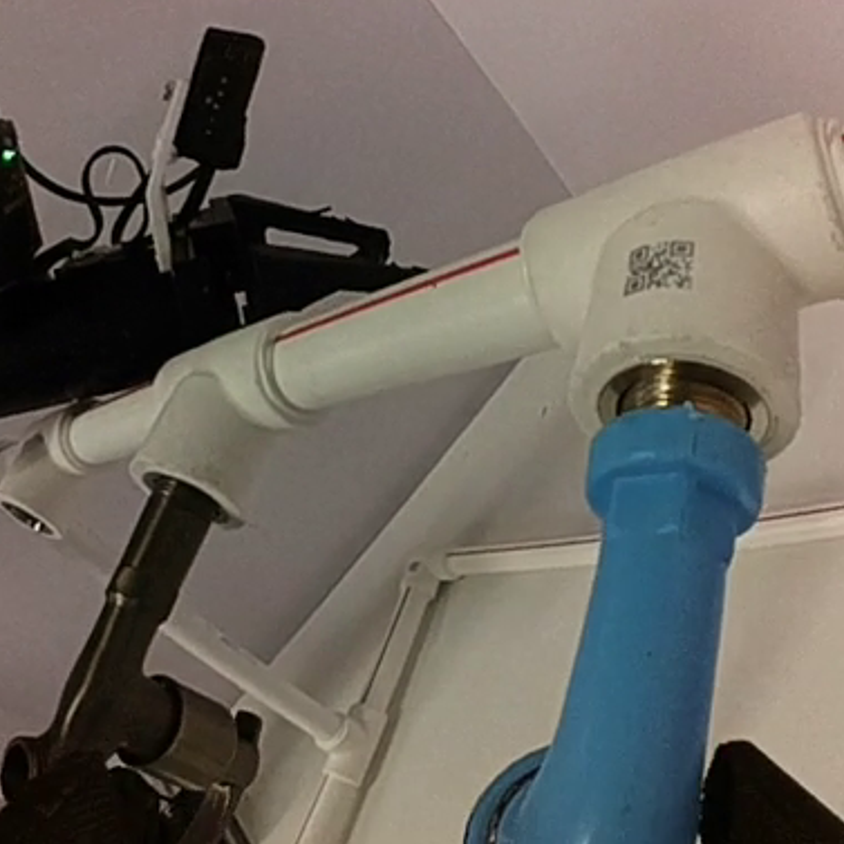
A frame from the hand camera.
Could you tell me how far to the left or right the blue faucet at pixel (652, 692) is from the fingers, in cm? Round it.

right: 3

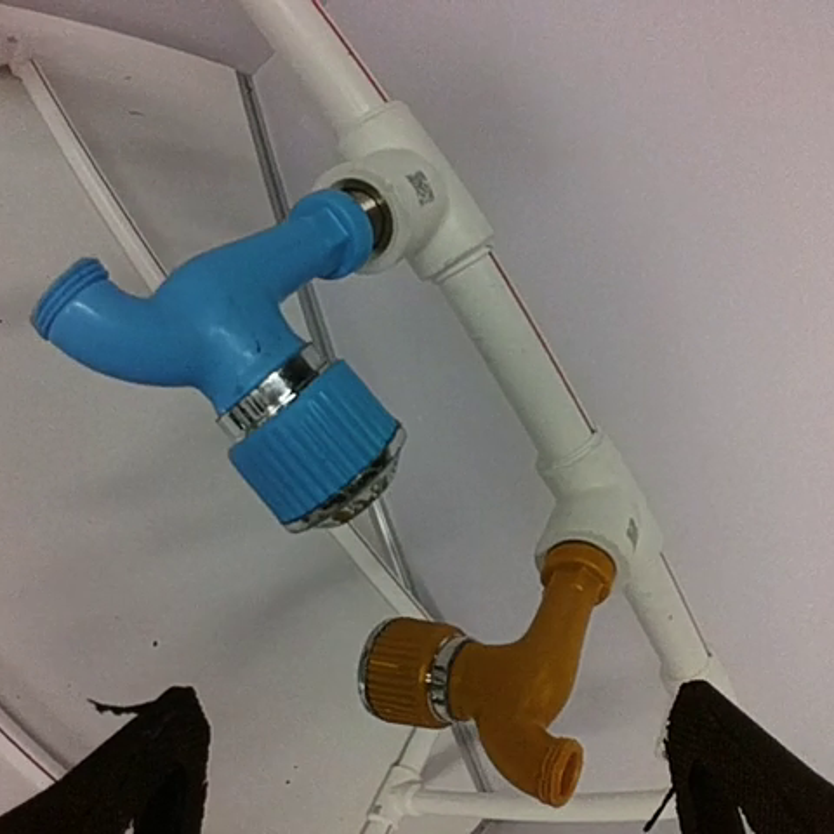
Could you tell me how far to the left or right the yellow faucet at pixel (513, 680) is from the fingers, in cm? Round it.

right: 2

